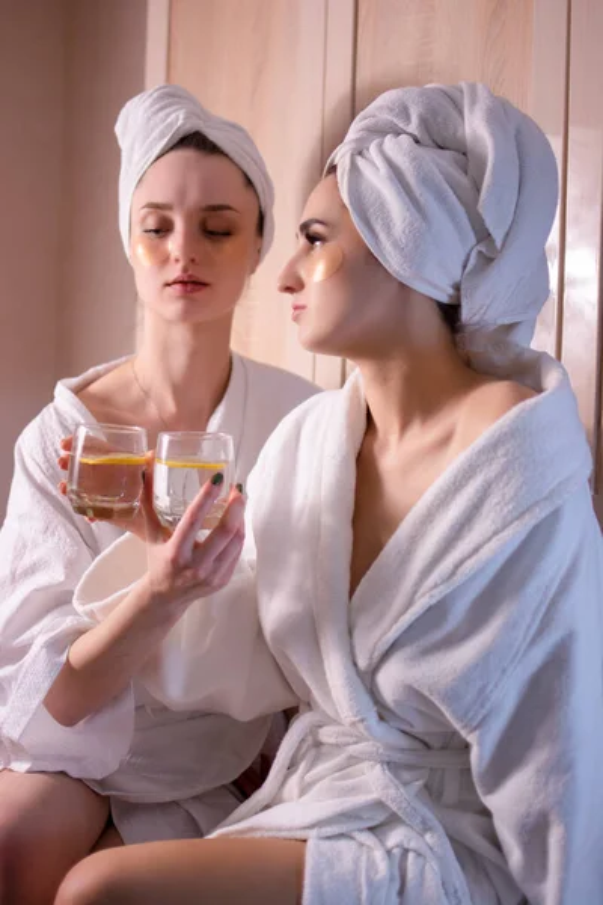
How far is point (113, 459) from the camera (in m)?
1.264
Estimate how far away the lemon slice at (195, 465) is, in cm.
124.1
